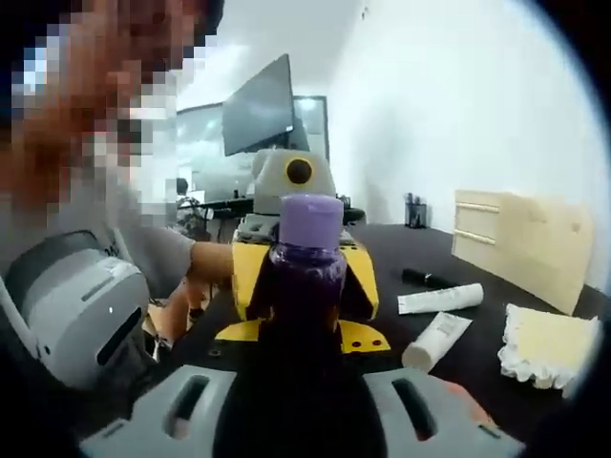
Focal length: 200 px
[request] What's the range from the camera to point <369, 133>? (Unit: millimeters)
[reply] 1262 mm
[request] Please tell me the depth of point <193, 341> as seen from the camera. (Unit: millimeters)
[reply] 152 mm
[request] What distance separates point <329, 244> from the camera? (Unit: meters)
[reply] 0.078 m
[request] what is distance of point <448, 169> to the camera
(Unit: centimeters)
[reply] 58.6 cm
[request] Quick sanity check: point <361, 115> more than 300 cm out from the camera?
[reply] No
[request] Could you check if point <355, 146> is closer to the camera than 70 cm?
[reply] No
